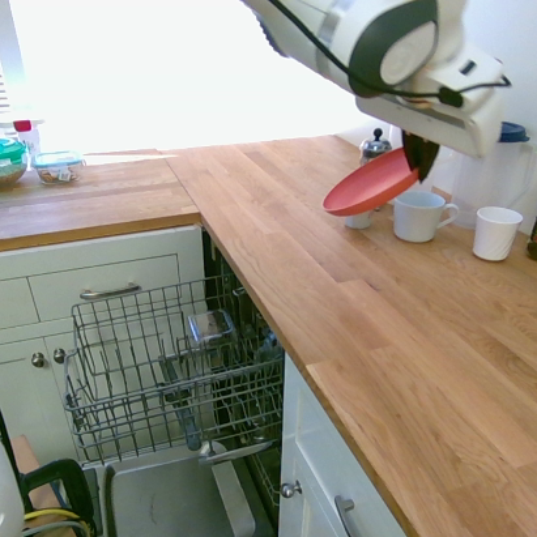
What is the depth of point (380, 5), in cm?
46.0
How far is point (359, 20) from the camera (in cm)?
46.4
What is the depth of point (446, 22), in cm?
51.3
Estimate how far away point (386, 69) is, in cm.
48.9
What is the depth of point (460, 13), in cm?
51.6
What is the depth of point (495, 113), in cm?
57.7
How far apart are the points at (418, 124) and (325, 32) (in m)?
0.21
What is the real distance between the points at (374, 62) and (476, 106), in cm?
15.1
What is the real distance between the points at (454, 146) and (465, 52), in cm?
10.8
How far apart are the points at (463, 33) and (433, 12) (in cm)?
9.1
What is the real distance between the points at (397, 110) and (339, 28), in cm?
20.6
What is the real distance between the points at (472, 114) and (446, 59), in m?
0.07
